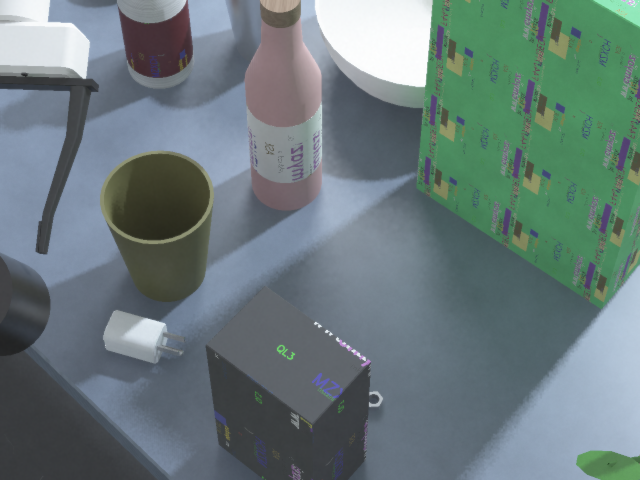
Relative to the camera, the box at column 288, row 393 sits at a depth of 1011 millimetres.
As the crow flies, the box at column 288, row 393 to the bottle at column 284, row 111 is 255 millimetres.
Seen from the camera, the bottle at column 284, row 111 lies at a depth of 1168 millimetres.
The cup at column 160, row 212 sits 1234 millimetres from the camera.
The distance between the camera and the plug at column 139, row 337 comes out to 1181 millimetres.
In this image, the depth of point column 361, row 317 is roughly 1223 millimetres.
